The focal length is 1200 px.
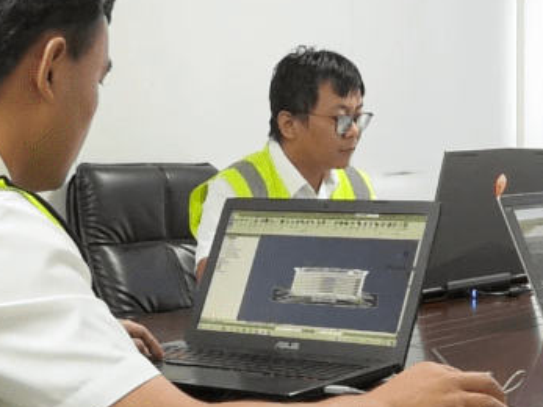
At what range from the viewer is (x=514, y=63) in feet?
17.2

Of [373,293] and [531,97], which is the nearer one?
[373,293]

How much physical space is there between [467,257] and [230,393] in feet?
4.06

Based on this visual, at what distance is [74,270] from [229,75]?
112 inches

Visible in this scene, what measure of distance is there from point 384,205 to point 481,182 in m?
0.93

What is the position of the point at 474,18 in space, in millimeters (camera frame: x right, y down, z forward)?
(854, -775, 4983)

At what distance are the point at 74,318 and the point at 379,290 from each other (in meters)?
0.63

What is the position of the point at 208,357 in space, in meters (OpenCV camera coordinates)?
(-0.09, 0.22, 1.68)

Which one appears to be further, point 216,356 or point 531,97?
point 531,97

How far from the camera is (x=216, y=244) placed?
5.88 feet

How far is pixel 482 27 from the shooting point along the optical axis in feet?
16.5

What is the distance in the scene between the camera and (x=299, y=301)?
1.66 meters

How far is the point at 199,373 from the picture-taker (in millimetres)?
1542

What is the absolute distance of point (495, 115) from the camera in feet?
16.9

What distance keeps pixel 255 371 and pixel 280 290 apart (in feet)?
0.61

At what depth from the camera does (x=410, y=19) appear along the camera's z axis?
4.62 m

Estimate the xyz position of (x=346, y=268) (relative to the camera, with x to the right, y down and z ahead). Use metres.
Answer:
(0.10, 0.09, 1.63)

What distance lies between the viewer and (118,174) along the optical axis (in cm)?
315

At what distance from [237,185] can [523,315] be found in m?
1.10

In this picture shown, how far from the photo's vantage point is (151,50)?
3.63 metres
